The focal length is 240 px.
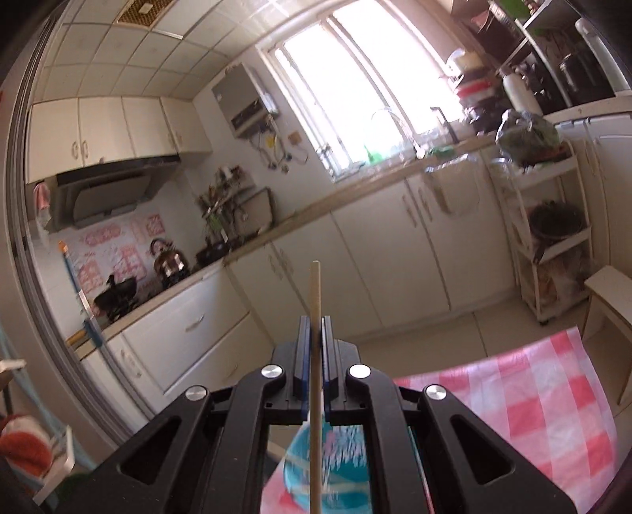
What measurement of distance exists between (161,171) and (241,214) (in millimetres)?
707

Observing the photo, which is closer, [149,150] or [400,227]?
[400,227]

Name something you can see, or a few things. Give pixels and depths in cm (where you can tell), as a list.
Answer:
- cabinets (395, 253): 107.2 cm
- wooden chopstick (315, 356)
- blue holder (336, 470)

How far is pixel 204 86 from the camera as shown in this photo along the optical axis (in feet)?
5.201

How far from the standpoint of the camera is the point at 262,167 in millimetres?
1704

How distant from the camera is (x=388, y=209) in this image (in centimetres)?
101.0

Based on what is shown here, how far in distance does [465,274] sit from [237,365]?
1.296m

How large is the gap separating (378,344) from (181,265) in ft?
4.182

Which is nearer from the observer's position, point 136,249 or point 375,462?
point 375,462

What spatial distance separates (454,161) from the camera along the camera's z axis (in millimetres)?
712

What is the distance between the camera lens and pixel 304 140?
1.545m

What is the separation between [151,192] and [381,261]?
169.5 cm

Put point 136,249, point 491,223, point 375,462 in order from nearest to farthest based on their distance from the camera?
point 375,462
point 491,223
point 136,249

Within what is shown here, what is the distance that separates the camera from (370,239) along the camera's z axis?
1092 millimetres

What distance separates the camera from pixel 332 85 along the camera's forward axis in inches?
54.55

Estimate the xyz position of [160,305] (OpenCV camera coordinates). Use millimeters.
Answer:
(-750, 192, 985)

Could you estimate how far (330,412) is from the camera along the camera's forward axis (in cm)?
6.8

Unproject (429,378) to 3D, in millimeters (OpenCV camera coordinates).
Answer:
(208, 208, 376)
